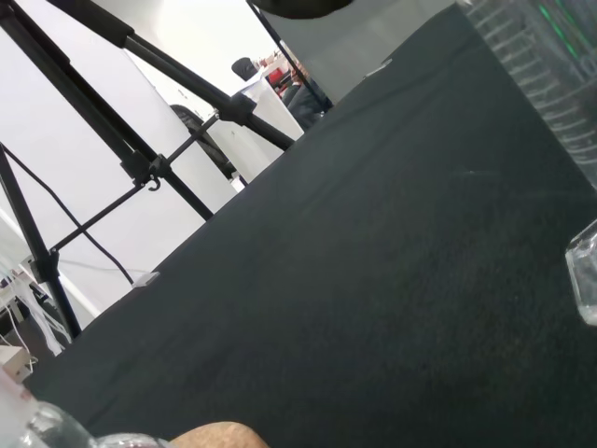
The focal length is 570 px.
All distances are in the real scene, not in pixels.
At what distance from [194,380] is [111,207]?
0.58 meters

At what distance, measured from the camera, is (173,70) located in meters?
0.72

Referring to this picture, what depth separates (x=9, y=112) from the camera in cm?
199.1

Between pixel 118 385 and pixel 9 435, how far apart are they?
0.25 meters

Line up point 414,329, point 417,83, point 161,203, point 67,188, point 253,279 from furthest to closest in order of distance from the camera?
point 161,203 → point 67,188 → point 417,83 → point 253,279 → point 414,329

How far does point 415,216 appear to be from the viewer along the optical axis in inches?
10.84

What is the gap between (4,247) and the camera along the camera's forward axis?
7.372ft

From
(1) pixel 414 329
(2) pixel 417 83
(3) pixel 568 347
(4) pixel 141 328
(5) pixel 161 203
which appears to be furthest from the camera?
(5) pixel 161 203

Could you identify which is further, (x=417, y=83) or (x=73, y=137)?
(x=73, y=137)

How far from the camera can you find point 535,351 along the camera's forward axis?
0.493 ft

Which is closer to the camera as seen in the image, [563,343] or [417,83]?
[563,343]

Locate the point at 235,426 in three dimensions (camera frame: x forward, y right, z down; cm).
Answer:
(15.1, -1.7, 5.3)

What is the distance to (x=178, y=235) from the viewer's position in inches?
93.98

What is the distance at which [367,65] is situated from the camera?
237.3cm

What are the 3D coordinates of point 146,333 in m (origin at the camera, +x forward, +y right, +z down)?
(0.407, -0.110, 0.077)

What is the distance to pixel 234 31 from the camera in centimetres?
609.5

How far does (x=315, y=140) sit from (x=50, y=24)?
200.8 cm

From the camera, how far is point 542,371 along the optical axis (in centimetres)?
14.3

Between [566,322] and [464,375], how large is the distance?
0.03 meters

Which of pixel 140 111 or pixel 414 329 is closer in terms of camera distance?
pixel 414 329

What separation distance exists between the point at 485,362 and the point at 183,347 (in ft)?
0.70

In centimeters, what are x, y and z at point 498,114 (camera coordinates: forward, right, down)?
(32.1, 11.0, -6.2)

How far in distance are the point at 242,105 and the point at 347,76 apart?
73.31 inches
